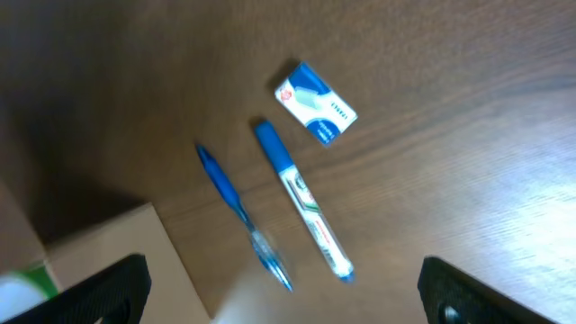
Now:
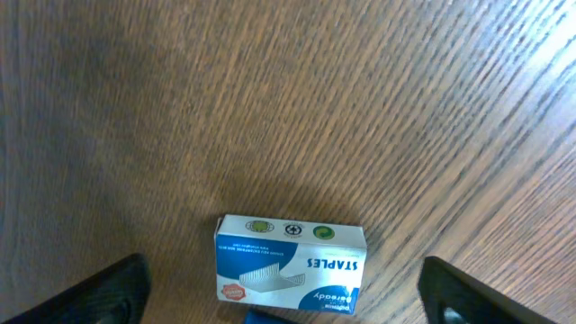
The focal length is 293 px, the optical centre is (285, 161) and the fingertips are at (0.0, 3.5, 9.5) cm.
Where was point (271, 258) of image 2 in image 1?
[316, 87]
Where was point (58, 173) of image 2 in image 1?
out of view
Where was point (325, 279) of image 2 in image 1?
[330, 116]
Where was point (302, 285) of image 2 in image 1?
[318, 112]
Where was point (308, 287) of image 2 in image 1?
[320, 115]
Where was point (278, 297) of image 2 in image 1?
[303, 110]
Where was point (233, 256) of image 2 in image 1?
[302, 74]
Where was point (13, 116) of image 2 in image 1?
out of view
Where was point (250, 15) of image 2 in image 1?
out of view
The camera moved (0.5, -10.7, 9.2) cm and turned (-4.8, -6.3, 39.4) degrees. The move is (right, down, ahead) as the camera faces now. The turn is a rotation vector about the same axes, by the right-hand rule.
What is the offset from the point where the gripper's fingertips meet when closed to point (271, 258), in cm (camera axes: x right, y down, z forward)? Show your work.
Match in image 1: (316, 87)
Lens distortion: small
Corrected for the turn = (316, 87) rotated by (4.8, 6.3, -39.4) degrees = (283, 48)
Parallax in y = 48 - 258 = -210 px
Pixels from centre = 48 - 161 = -113 px
Depth = (focal length * move down - pixels from centre * move ahead) / parallax = (293 * (-10.7) - (-113) * 9.2) / (-210) = (-3135.1 - (-1039.6)) / (-210) = -2095.5 / (-210) = 10.0 cm
Right of the camera = (x - centre x) * depth / focal length = (271 - 285) * 10.0 / 293 = -0.5 cm
Down from the camera = (y - centre y) * depth / focal length = (258 - 161) * 10.0 / 293 = 3.3 cm
Offset = (right, down, depth) - fingertips = (-0.5, 3.3, 10.0) - (0.0, 3.5, 9.5) = (-0.5, -0.2, 0.5) cm
Is that point where the fingertips would close? maybe
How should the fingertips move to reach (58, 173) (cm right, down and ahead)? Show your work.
Match in image 1: out of view, so can't triangulate
Depth by eye: about 11.3 cm
Right of the camera: about -8.9 cm
Down from the camera: about 0.5 cm
Offset = (right, down, depth) - fingertips = (-8.9, 0.5, 11.3) - (0.0, 3.5, 9.5) = (-8.9, -3.0, 1.8) cm
Is that point where the fingertips would close? no
